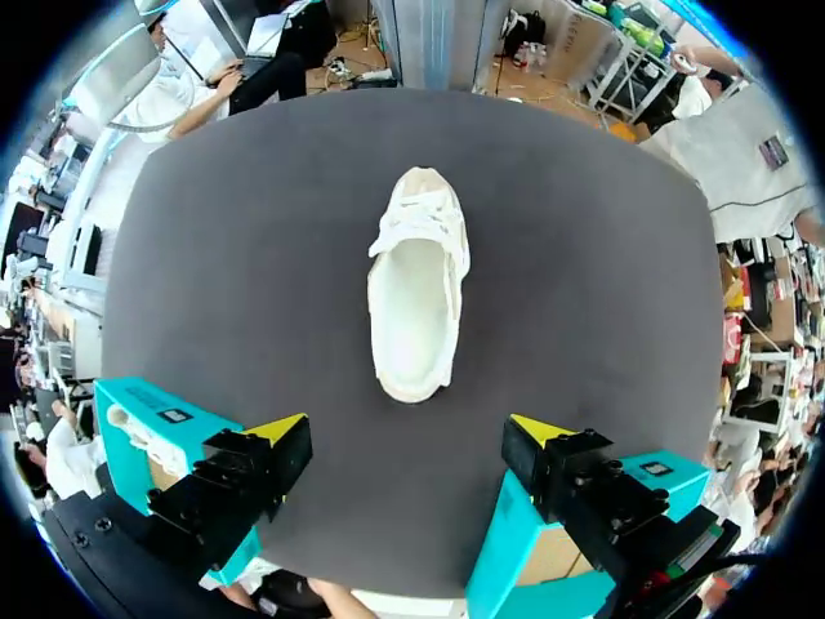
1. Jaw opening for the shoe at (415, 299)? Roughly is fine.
9cm.
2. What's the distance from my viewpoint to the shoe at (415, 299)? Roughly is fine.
26cm.
